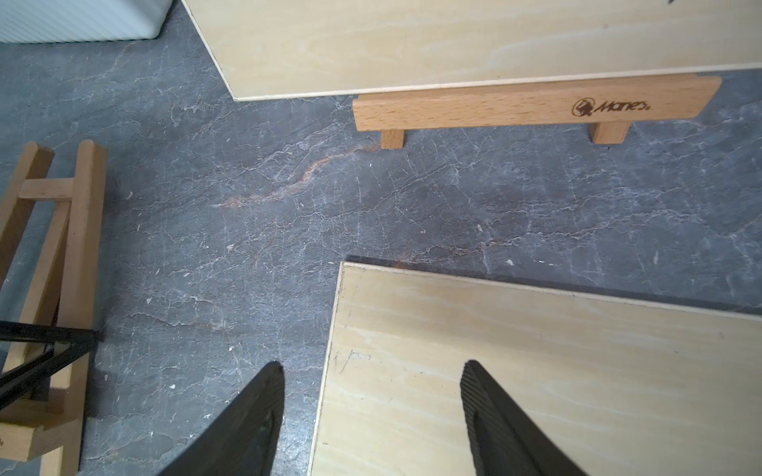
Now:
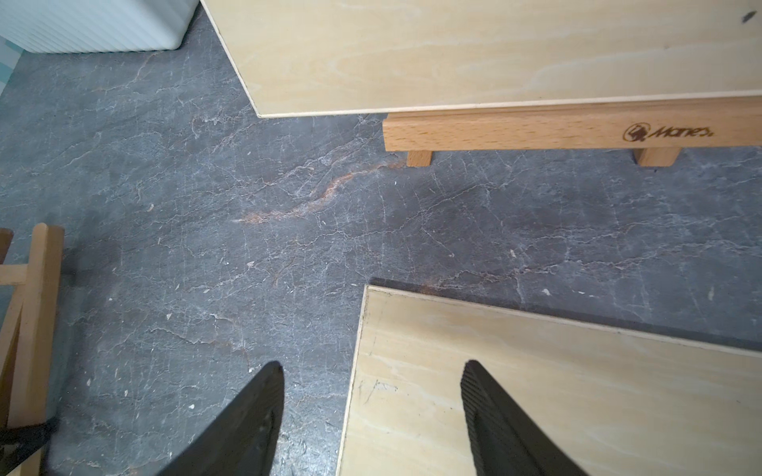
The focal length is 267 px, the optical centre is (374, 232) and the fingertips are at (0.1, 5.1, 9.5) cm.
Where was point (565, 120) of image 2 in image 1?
[519, 96]
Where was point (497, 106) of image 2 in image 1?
[459, 86]
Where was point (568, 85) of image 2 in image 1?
[521, 64]
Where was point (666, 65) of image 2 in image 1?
[606, 45]
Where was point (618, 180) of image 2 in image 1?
[576, 157]
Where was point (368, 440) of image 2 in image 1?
[343, 407]
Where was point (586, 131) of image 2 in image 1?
[539, 107]
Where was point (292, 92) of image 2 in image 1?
[265, 74]
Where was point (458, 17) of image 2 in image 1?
out of view
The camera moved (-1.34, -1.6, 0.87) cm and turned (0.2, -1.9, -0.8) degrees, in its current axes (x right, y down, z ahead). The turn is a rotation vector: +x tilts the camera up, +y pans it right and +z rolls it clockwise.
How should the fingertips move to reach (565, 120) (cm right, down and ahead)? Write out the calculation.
Same point in image 1: (519, 96)
Lens distortion: small
Corrected for the turn = (519, 96) rotated by (-0.2, 1.9, 0.8) degrees = (532, 97)
Disparity in x = 532 - 565 = -33 px
Pixels from centre = 532 - 374 = 158 px
Depth = (focal length * move right - pixels from centre * move ahead) / disparity = (267 * (-1.34) - 158 * 0.87) / (-33) = (-357.78 - 137.46) / (-33) = -495.24 / (-33) = 15.0 cm
Right of the camera: about 10.8 cm
Down from the camera: about -5.8 cm
From the fingertips = (right, down, depth) - fingertips = (10.8, -5.8, 15.0) - (0.1, 5.1, 9.5) = (10.7, -10.9, 5.5) cm
Between the fingers? no
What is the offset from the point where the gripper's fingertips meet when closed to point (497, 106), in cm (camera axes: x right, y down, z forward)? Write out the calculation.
Same point in image 1: (459, 86)
Lens distortion: small
Corrected for the turn = (459, 86) rotated by (-0.2, 1.9, 0.8) degrees = (471, 87)
Disparity in x = 471 - 497 = -26 px
Pixels from centre = 471 - 374 = 97 px
Depth = (focal length * move right - pixels from centre * move ahead) / disparity = (267 * (-1.34) - 97 * 0.87) / (-26) = (-357.78 - 84.39) / (-26) = -442.17 / (-26) = 17.0 cm
Right of the camera: about 7.8 cm
Down from the camera: about -7.5 cm
From the fingertips = (right, down, depth) - fingertips = (7.8, -7.5, 17.0) - (0.1, 5.1, 9.5) = (7.7, -12.6, 7.5) cm
Between the fingers? no
